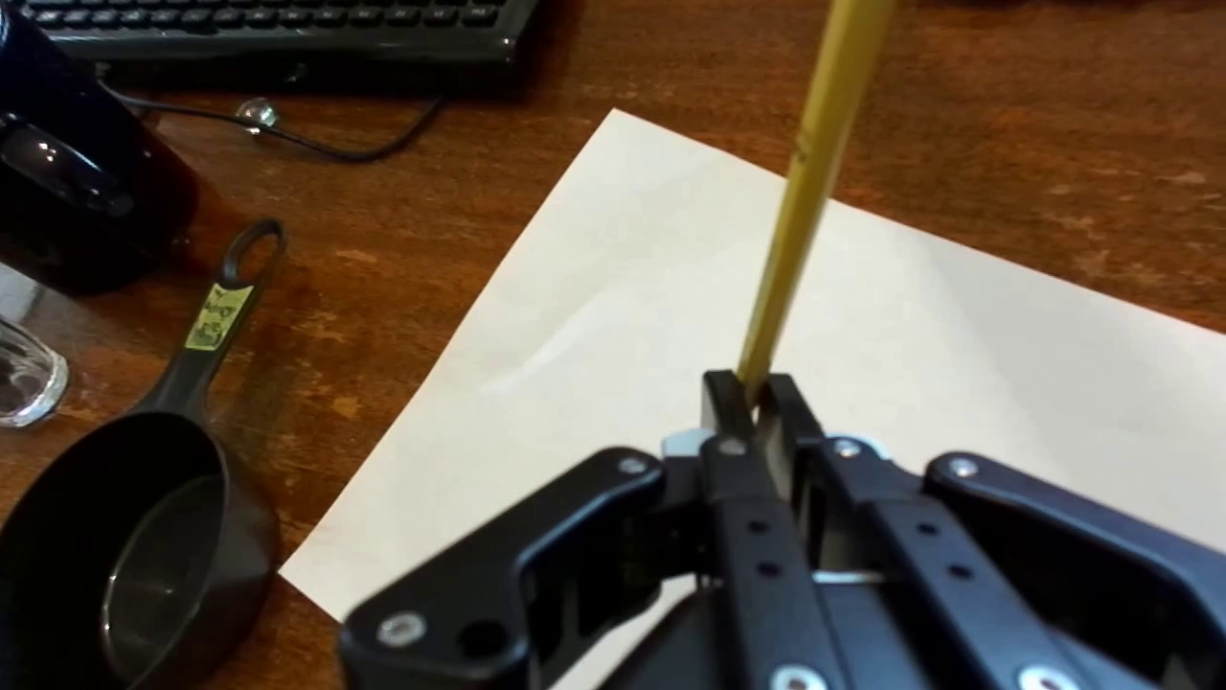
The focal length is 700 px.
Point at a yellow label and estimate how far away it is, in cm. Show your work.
Pixel: (223, 305)
Edge pixels: (201, 350), (231, 290)
Size in the image = sqrt((231 - 201)**2 + (350 - 290)**2) = 67 px
Actual size ~ 2.4 cm
Depth = focal length * actual size / size in the image = 700 * 2.4 / 67 = 25.1 cm
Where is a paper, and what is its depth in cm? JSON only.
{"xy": [951, 353], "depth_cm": 23.4}
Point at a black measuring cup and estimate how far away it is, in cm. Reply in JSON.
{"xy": [138, 535], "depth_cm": 25.2}
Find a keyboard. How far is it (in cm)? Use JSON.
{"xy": [436, 46], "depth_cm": 30.8}
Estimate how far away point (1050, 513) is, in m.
0.11
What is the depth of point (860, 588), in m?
0.10
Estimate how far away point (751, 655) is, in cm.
7.2
